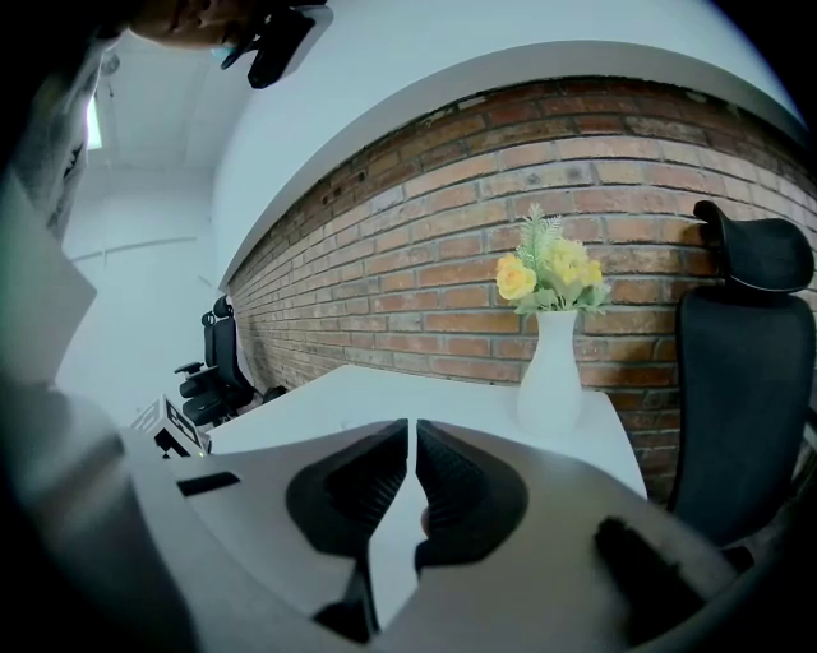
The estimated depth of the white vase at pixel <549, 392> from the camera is 242 millimeters.
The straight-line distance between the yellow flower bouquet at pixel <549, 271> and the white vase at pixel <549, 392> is 174 millimeters.
